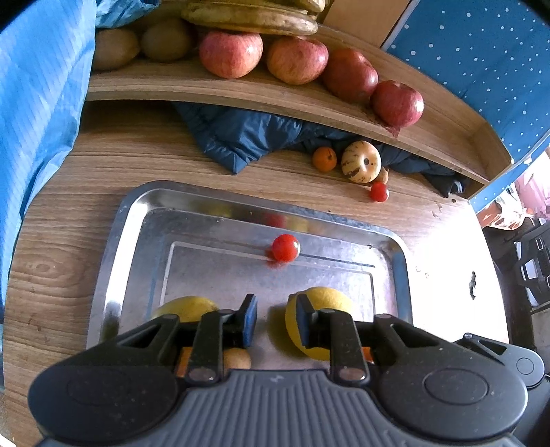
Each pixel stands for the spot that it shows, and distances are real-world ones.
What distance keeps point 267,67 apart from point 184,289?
24.9 centimetres

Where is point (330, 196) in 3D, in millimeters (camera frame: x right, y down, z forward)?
(62, -45, 283)

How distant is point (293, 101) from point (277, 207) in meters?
0.113

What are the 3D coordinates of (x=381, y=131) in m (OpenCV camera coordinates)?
(0.125, -0.123, 0.267)

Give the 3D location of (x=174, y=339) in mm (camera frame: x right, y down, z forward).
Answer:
(-35, 36, 79)

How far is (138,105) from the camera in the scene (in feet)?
0.825

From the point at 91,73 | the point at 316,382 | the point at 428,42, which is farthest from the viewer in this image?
the point at 428,42

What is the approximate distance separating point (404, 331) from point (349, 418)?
47 millimetres

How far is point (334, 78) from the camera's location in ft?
0.800

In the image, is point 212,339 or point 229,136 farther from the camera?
point 229,136

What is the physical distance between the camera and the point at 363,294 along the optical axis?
24.0cm

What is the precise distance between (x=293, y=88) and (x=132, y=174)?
0.623ft

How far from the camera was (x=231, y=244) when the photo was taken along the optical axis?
0.720ft

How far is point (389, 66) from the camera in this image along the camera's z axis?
268mm

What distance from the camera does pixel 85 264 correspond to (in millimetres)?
170

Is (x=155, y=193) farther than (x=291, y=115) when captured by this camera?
No

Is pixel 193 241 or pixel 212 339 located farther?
pixel 193 241

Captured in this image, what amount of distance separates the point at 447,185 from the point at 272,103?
32.4cm

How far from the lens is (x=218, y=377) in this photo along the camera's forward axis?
2.30 inches

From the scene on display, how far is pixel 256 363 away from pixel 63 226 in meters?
0.207

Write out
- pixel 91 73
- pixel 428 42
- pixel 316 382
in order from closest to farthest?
pixel 316 382
pixel 91 73
pixel 428 42

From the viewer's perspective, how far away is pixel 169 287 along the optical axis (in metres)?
0.188

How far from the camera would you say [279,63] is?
8.66 inches
